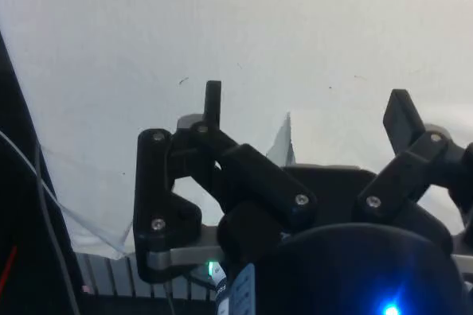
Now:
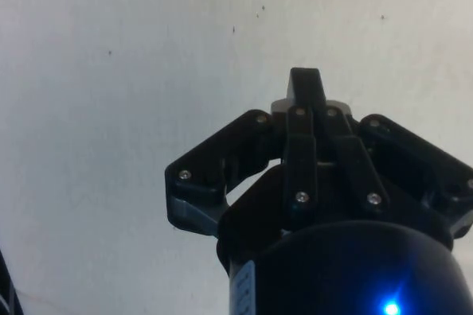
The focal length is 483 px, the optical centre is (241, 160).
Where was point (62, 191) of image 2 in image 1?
[83, 46]
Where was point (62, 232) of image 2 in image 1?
[84, 88]
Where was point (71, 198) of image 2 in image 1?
[91, 53]
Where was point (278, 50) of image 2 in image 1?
out of view
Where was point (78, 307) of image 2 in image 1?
[98, 161]
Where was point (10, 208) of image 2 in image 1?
[37, 63]
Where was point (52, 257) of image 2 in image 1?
[75, 112]
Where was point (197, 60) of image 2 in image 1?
out of view
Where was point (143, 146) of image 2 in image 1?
[156, 1]
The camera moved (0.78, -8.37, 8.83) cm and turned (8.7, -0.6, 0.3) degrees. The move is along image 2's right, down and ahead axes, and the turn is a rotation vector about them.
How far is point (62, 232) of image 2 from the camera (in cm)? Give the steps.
Same point in image 1: (84, 88)
Lens distortion: small
Corrected for the turn = (84, 88) rotated by (-8.7, 0.6, -0.3) degrees = (91, 163)
Shift in y = 163 - 232 = -69 px
Pixels from centre = 163 - 160 = 3 px
Depth = (focal length · move down - pixels from centre · move ahead) / shift = (483 · (-8.37) - 3 · 8.83) / (-69) = (-4042.71 - 26.49) / (-69) = -4069.2 / (-69) = 59.0 cm
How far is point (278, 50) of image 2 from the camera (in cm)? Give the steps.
Same point in image 1: out of view, so can't triangulate
Depth by eye ≈ 43.9 cm
